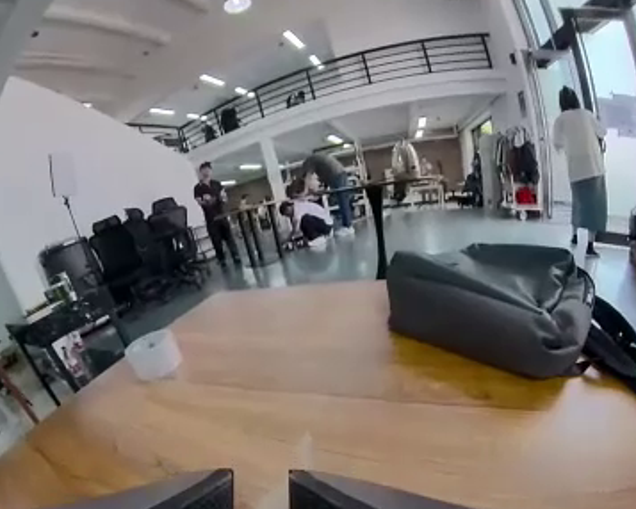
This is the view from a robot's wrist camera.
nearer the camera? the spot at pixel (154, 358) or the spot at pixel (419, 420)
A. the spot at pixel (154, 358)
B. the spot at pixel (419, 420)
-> B.
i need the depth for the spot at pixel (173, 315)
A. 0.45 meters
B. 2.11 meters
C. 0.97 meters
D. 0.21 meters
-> B.
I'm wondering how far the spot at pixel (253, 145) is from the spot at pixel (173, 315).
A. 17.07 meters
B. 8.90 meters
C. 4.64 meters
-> C.
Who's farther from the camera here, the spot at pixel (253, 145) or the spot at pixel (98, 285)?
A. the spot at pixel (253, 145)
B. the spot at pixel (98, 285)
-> A.
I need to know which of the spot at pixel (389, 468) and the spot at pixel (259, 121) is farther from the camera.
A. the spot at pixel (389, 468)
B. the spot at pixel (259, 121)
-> B.
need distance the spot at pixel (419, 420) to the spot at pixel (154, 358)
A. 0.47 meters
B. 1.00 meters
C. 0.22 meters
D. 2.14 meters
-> A.
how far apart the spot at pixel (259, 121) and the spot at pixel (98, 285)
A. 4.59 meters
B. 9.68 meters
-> A.
